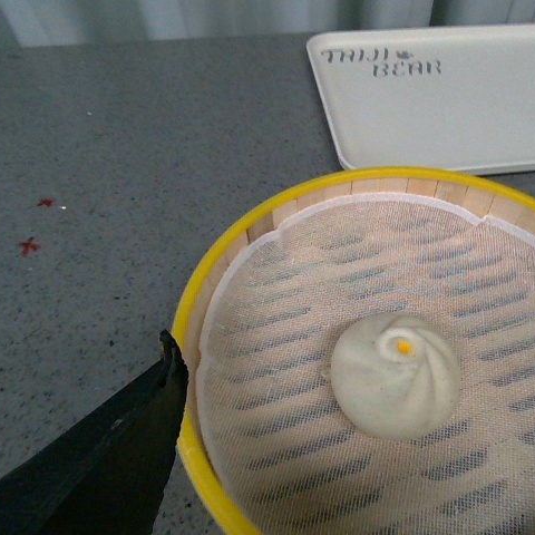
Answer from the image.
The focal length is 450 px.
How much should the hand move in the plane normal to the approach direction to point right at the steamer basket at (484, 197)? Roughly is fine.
It's 8cm right and 2cm down.
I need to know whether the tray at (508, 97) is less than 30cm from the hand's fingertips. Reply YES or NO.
NO
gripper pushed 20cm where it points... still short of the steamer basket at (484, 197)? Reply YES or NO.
NO
